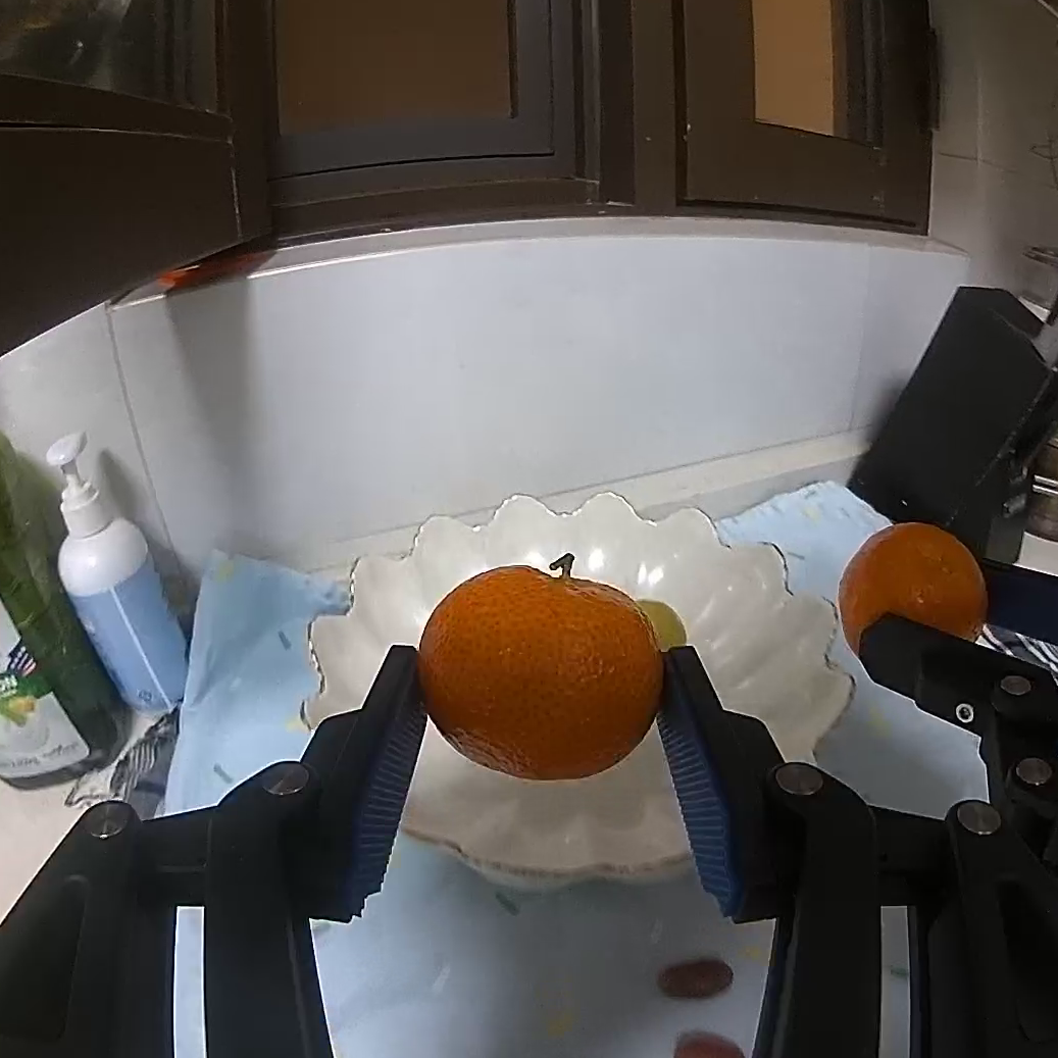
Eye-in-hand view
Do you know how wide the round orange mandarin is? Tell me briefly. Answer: I'd put it at 0.045 meters.
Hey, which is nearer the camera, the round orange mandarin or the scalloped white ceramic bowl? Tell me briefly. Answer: The round orange mandarin.
